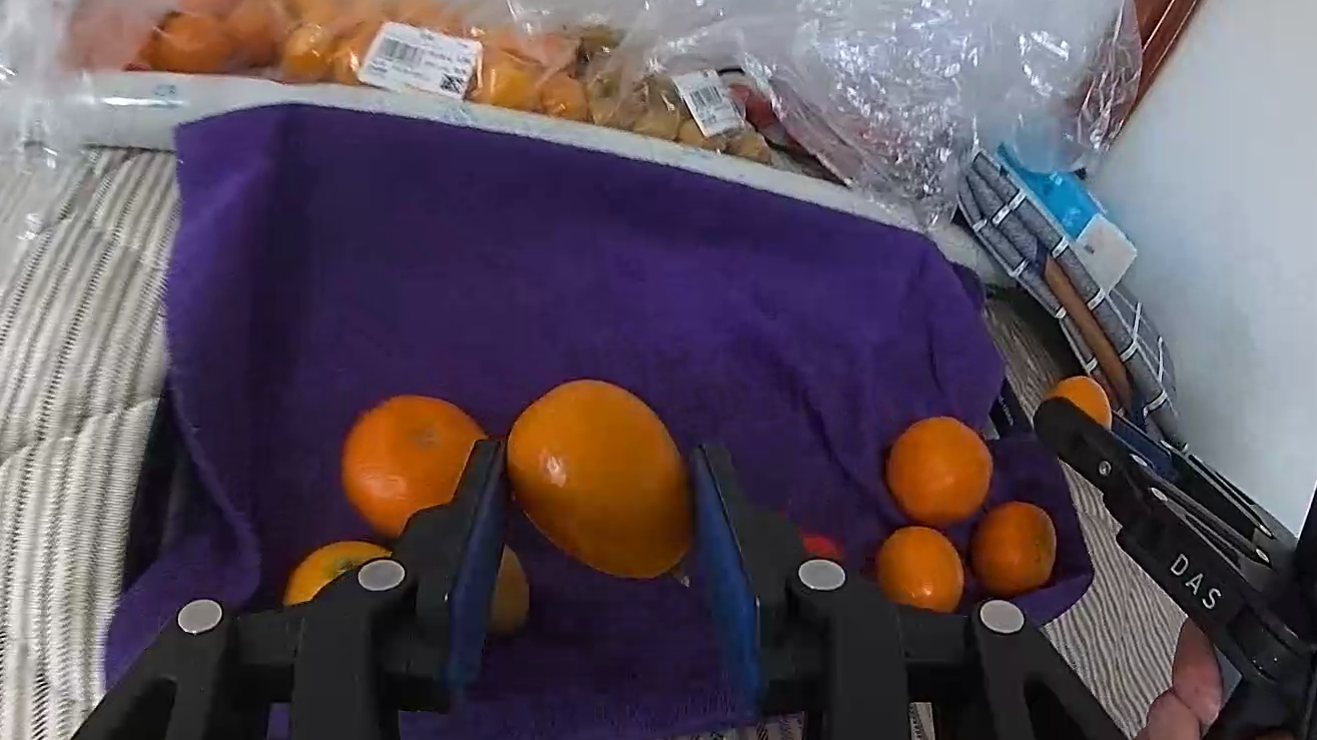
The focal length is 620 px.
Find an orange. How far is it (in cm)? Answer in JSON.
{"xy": [595, 467], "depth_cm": 10.7}
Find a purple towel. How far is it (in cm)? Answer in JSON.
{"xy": [356, 259], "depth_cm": 20.9}
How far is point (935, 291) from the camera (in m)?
0.291
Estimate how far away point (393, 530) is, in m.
0.138
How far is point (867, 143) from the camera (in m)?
0.324
